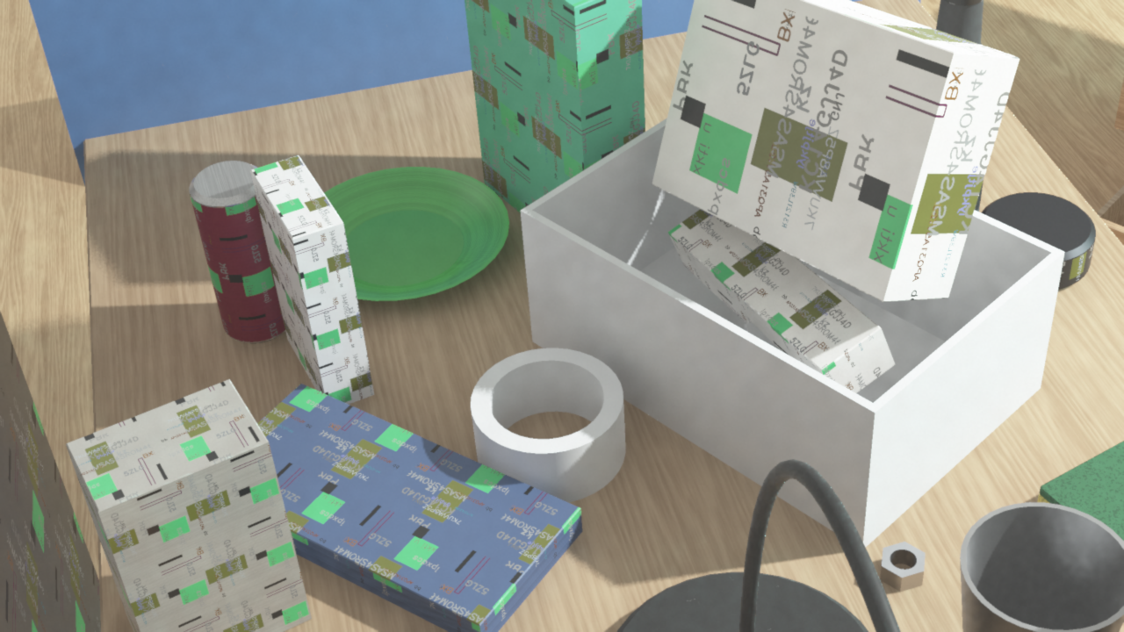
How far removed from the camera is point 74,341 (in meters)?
2.252

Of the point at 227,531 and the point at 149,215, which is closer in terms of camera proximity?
the point at 227,531

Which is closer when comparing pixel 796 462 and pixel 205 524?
pixel 796 462

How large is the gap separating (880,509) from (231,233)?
48.2 centimetres

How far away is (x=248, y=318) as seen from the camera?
1.201m

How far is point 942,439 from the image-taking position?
1.051 m

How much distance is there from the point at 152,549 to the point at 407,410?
27.4 cm

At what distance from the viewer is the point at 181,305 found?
4.141 ft

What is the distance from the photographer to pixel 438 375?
3.884 feet

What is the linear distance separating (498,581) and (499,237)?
350 millimetres

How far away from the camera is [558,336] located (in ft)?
3.858

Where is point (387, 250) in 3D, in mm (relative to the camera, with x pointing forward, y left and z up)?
(1292, 137, 51)

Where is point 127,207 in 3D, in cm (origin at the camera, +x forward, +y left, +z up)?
(136.4, 36.0, 9.0)

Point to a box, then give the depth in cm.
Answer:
[193,518], 92.2 cm

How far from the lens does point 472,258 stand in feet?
4.155

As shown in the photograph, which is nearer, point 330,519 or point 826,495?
point 826,495

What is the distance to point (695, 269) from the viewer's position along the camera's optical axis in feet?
3.871

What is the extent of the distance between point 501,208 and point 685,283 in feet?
0.535
